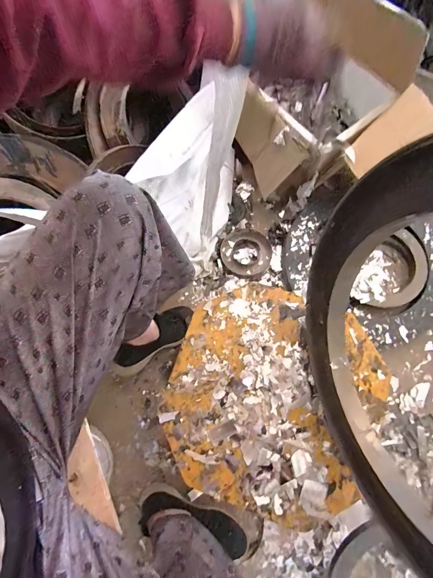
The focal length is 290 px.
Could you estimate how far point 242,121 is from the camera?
843 millimetres

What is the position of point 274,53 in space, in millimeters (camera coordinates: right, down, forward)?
(63, -255, 318)

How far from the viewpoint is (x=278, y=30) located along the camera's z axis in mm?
299

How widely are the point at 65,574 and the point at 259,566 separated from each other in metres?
0.51

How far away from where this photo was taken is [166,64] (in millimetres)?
287

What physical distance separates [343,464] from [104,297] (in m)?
0.46

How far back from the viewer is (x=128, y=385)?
0.79 m

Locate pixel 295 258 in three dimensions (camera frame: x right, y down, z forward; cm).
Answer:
(22.1, -8.5, 82.3)

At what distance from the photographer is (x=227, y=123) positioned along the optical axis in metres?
0.56

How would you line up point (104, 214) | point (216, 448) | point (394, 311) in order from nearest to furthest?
point (104, 214), point (216, 448), point (394, 311)

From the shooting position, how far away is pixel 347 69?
33.47 inches

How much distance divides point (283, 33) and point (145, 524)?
0.82 m

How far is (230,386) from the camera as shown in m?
0.51

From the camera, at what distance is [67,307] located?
359mm

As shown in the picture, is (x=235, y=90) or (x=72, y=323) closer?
(x=72, y=323)

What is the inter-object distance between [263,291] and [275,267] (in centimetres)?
32.9

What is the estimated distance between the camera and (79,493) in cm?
47.1

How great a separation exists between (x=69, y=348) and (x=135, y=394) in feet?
1.51

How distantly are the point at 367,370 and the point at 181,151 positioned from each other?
1.718ft

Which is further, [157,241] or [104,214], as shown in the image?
[157,241]

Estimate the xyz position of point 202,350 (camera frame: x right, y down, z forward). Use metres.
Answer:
(-0.025, 0.111, 0.532)

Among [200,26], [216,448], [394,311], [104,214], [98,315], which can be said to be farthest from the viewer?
[394,311]

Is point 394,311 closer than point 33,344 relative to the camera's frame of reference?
No
